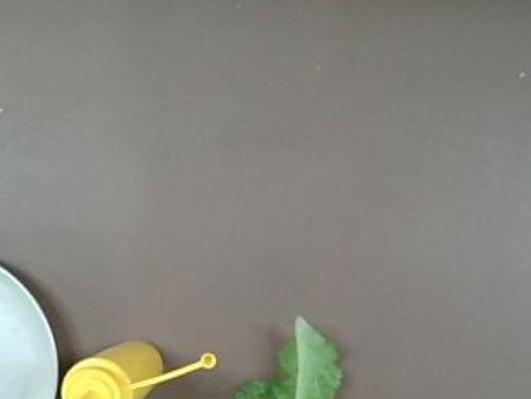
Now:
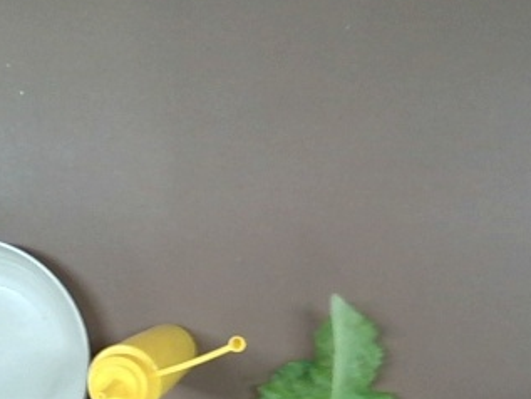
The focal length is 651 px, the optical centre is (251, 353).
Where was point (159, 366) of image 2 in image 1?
[132, 379]
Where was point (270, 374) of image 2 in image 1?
[235, 392]
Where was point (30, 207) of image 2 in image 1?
[5, 221]
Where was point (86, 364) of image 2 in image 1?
[55, 376]
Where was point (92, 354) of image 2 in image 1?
[63, 367]
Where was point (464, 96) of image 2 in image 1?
[424, 137]
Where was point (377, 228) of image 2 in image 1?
[340, 256]
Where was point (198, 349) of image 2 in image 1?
[165, 365]
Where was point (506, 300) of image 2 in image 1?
[458, 328]
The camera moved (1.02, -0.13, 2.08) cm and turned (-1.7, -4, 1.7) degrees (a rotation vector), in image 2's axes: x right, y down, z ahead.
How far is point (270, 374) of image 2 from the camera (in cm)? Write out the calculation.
In image 1: (235, 392)
Lens distortion: small
With the camera's turn undone = (235, 392) rotated by (1.7, 4, -1.7) degrees = (281, 372)
Disparity in x = 281 − 270 = 11 px
Pixels from centre = 281 − 251 = 30 px
Depth = (focal length × move right − pixels from centre × move ahead) / disparity = (651 × 1.02 − 30 × 2.08) / 11 = (664.02 − 62.4) / 11 = 601.62 / 11 = 54.7 cm
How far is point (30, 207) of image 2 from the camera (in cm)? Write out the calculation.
In image 1: (5, 221)
Lens distortion: small
With the camera's turn undone = (5, 221) rotated by (1.7, 4, -1.7) degrees = (50, 211)
Disparity in x = 50 − 30 = 20 px
Pixels from centre = 50 − 251 = -201 px
Depth = (focal length × move right − pixels from centre × move ahead) / disparity = (651 × 1.02 − (-201) × 2.08) / 20 = (664.02 − (-418.08)) / 20 = 1082.1 / 20 = 54.1 cm
